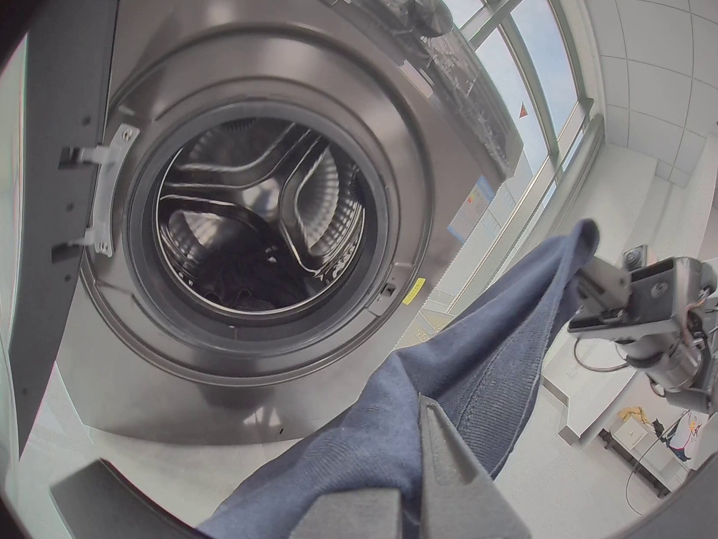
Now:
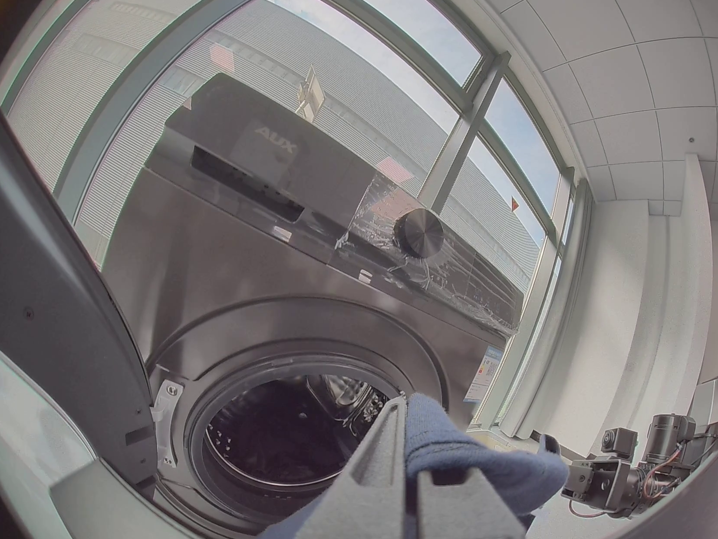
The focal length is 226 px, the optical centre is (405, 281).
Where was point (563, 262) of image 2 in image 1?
[558, 187]
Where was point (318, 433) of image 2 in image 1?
[286, 275]
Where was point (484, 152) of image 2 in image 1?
[501, 47]
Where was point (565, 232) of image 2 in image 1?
[568, 158]
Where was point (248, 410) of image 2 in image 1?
[213, 249]
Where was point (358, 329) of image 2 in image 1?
[347, 85]
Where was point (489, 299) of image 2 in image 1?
[490, 119]
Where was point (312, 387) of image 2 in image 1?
[284, 226]
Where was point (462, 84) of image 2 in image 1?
out of view
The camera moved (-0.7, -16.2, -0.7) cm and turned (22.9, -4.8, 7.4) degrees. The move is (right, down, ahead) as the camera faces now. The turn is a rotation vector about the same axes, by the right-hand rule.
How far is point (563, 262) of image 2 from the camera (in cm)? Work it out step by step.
Match in image 1: (558, 187)
Lens distortion: too large to triangulate
Depth ≈ 201.2 cm
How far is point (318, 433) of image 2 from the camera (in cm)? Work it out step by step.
Match in image 1: (286, 275)
Lens distortion: too large to triangulate
Depth ≈ 46.7 cm
